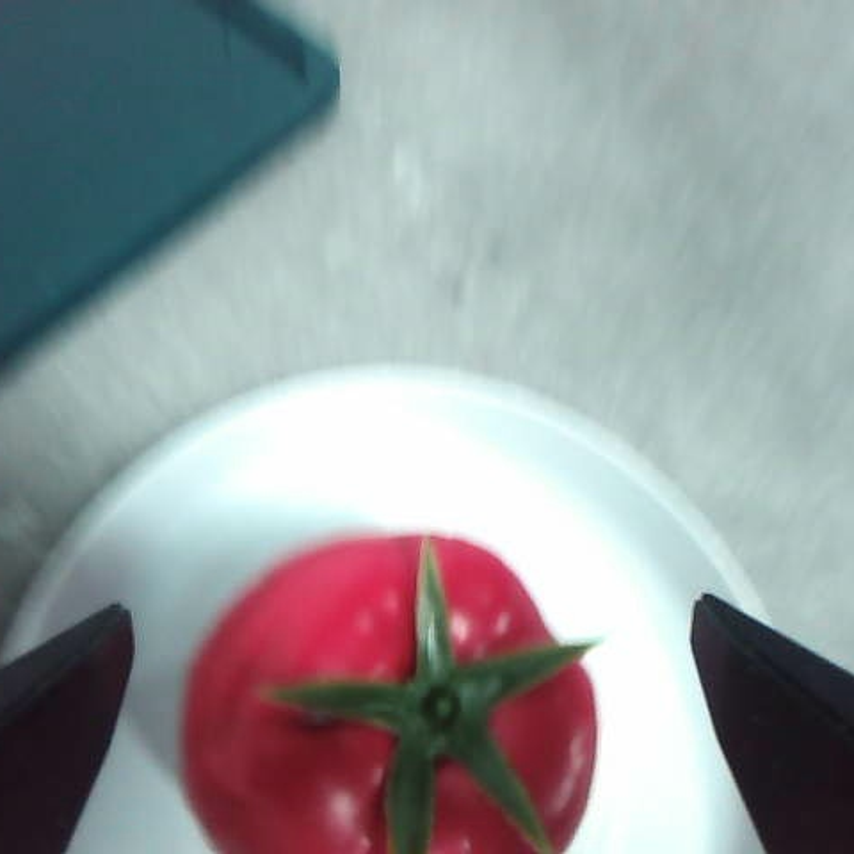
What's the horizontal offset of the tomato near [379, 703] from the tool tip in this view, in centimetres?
The left/right gap between the gripper fingers and the tomato near [379, 703] measures 0.7cm left.
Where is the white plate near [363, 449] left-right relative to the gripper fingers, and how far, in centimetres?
The left/right displacement of the white plate near [363, 449] relative to the tool tip is 1.6cm left.
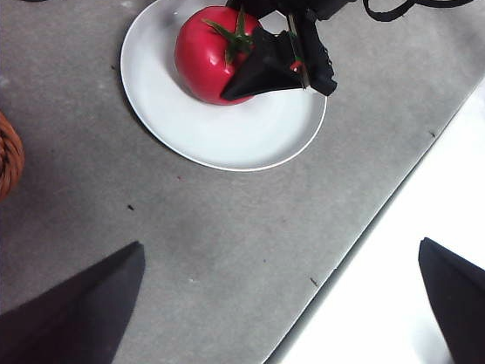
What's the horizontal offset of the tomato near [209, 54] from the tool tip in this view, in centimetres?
The left/right gap between the gripper fingers and the tomato near [209, 54] measures 5.7cm left.
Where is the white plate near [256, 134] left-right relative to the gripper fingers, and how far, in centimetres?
The left/right displacement of the white plate near [256, 134] relative to the tool tip is 2.6cm left.
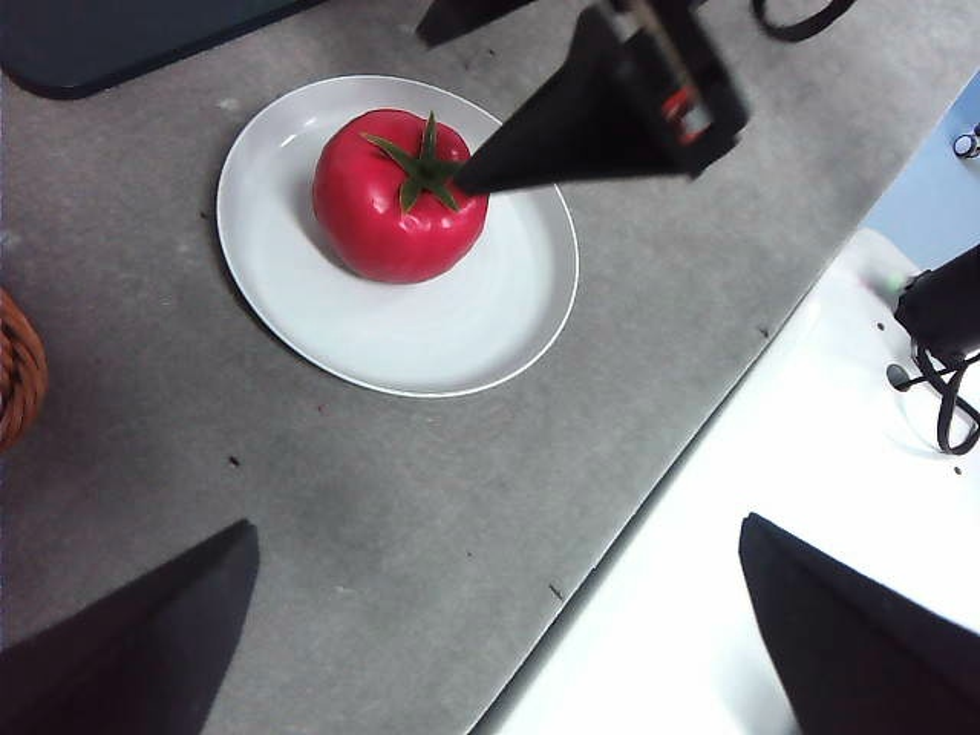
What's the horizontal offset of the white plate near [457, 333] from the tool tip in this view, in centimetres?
The left/right gap between the gripper fingers and the white plate near [457, 333] measures 2.4cm left.
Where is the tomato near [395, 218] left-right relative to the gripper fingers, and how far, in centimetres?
The left/right displacement of the tomato near [395, 218] relative to the tool tip is 4.8cm left.
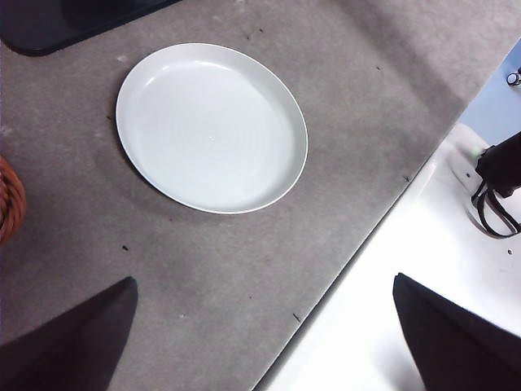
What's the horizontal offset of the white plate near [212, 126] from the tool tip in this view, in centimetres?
The left/right gap between the gripper fingers and the white plate near [212, 126] measures 5.5cm left.
